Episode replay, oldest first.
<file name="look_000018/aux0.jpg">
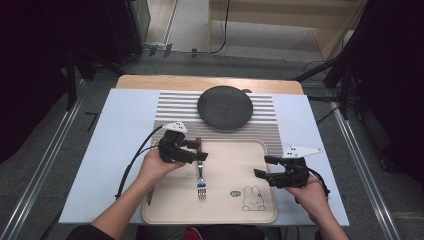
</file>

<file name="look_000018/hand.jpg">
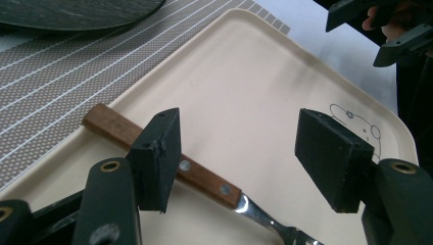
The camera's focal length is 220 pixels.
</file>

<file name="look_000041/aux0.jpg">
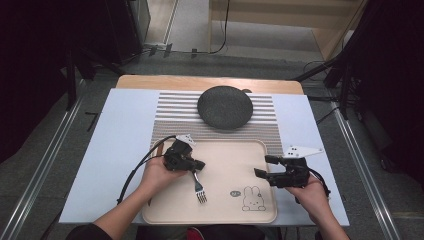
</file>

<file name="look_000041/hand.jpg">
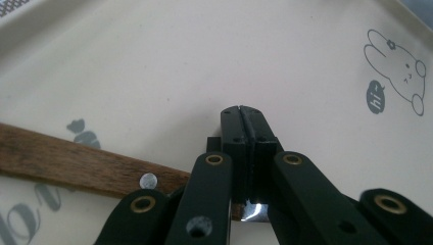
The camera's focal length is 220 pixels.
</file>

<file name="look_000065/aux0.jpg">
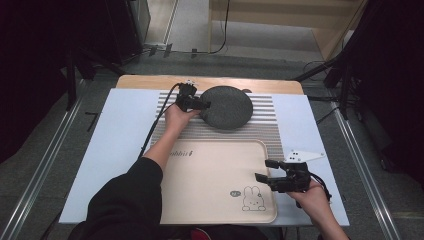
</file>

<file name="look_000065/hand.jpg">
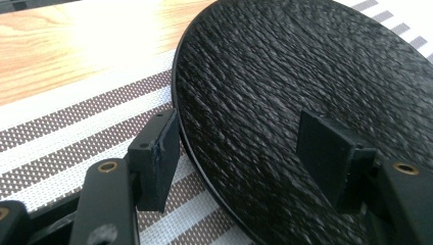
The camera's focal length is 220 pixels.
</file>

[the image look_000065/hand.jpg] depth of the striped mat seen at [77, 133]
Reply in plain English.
The striped mat seen at [77, 133] sits about 118 mm away.
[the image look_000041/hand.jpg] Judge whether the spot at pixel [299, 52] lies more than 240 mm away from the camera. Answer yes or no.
No
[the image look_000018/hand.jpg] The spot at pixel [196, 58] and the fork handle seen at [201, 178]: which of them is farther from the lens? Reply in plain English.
The farther one is the spot at pixel [196, 58].
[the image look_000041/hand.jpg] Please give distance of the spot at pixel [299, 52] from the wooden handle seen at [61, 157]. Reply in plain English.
I'd say 150 mm.
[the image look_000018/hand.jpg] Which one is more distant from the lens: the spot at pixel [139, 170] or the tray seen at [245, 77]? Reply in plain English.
It would be the tray seen at [245, 77].
